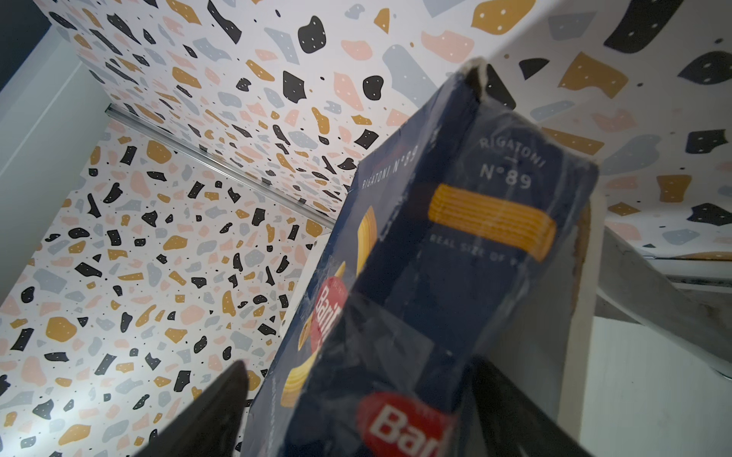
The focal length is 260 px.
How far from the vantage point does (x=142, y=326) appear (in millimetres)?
723

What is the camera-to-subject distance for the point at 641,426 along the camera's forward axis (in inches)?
10.02

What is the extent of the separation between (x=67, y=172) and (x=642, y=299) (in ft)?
3.433

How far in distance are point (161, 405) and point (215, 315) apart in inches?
10.07

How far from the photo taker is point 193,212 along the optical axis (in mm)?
774

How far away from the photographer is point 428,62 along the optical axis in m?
0.240

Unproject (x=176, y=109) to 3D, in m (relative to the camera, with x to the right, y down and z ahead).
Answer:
(-0.414, -0.246, 0.581)

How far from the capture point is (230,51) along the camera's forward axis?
1.119 ft

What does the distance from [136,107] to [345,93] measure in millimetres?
657

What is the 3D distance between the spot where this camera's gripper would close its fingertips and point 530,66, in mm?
248

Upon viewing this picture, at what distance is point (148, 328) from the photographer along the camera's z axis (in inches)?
28.67

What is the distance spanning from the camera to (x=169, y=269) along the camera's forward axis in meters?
0.752

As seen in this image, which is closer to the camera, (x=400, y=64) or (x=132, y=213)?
(x=400, y=64)

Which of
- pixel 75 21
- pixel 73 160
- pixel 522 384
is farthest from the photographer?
pixel 73 160

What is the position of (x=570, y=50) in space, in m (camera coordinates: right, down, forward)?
(0.153, -0.120, 0.186)

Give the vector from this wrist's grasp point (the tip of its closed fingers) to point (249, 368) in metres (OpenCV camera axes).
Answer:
(-0.350, 0.374, 0.724)

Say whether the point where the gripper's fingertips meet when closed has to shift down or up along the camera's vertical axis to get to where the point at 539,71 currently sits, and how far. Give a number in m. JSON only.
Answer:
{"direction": "up", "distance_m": 0.167}

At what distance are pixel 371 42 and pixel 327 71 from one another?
2.95 inches

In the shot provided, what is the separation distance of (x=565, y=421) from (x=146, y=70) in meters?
0.692

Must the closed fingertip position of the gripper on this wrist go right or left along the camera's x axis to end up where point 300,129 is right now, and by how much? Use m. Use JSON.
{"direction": "left", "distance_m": 0.103}

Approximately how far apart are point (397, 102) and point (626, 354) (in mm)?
369

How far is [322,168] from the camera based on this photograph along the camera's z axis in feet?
1.816

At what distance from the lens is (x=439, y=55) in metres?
0.230

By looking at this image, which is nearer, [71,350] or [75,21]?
[75,21]

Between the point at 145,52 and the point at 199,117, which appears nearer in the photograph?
the point at 145,52

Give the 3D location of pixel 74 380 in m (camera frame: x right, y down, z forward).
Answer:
(-0.739, 0.375, 0.664)

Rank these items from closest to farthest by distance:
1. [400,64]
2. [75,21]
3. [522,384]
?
[522,384]
[400,64]
[75,21]
